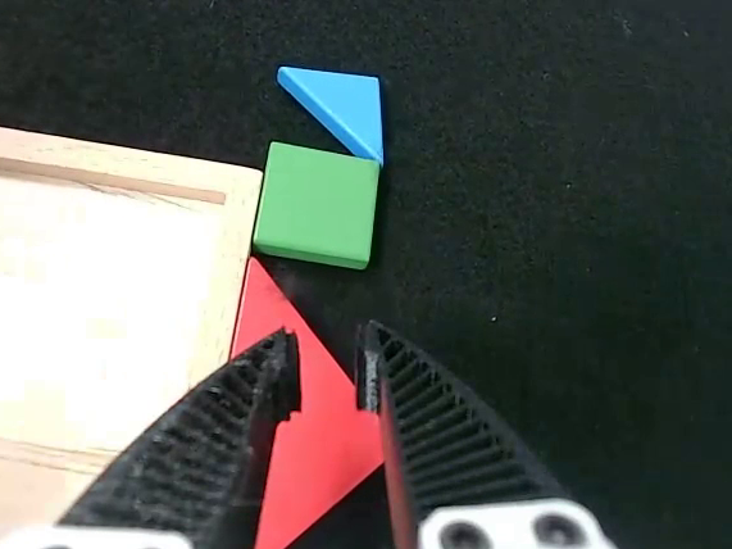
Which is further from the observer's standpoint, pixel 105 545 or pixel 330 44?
pixel 330 44

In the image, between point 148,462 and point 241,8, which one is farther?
point 241,8

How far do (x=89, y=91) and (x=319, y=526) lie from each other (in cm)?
15.2

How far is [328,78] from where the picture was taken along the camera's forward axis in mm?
193

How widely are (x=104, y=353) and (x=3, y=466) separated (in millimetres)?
36

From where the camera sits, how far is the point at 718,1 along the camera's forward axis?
0.252m

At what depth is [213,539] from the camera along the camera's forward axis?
0.075 m

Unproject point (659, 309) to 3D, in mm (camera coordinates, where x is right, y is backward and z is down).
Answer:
(96, -195, 11)

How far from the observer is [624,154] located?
0.215m

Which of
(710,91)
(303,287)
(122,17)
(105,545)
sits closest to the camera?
(105,545)

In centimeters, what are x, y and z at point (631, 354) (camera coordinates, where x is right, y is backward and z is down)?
(8.3, -18.7, 2.5)

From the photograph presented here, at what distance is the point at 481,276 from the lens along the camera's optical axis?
0.188m

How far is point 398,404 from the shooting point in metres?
0.112

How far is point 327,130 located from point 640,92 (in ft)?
0.403

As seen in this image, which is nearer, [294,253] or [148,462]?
[148,462]

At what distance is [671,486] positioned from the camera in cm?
17.5

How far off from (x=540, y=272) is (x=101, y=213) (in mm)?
138

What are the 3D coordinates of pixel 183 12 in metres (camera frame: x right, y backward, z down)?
(-0.064, -0.204, -0.093)

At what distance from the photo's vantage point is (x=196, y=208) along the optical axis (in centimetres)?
17.8

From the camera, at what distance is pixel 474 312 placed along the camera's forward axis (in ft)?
0.600

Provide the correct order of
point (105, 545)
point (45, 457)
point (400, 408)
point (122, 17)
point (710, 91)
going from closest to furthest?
point (105, 545), point (400, 408), point (45, 457), point (122, 17), point (710, 91)

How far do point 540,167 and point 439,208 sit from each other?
1.65 inches

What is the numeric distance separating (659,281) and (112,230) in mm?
176
